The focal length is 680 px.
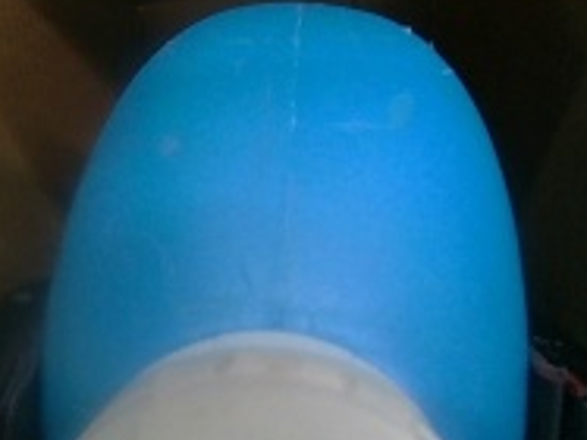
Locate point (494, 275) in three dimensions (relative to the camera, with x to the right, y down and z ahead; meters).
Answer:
(0.023, 0.007, 0.084)

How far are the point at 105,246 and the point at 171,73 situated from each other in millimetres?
24

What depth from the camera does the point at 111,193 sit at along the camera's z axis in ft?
0.266

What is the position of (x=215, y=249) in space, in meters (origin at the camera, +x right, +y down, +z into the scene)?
(-0.009, 0.003, 0.075)

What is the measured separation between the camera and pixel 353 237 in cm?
7.7

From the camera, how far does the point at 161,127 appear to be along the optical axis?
0.272 ft

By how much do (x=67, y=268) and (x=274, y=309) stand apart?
0.090 feet

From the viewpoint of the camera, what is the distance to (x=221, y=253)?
75mm

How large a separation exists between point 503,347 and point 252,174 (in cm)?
3.5

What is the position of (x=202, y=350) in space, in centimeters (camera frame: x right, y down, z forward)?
(-0.9, 1.3, 6.8)

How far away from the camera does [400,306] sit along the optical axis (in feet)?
0.249

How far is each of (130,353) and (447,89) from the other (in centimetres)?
5.1

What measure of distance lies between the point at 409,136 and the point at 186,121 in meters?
0.026

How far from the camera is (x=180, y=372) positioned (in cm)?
6.5

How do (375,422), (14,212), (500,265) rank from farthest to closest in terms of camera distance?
1. (14,212)
2. (500,265)
3. (375,422)

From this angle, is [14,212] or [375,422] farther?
[14,212]

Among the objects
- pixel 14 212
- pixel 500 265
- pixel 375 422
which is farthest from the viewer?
pixel 14 212

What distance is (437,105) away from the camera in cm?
8.8

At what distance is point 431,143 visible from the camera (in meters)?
0.085

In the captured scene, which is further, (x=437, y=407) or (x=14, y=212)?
(x=14, y=212)

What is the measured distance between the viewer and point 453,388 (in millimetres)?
77

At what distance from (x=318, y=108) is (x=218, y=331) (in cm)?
2.9
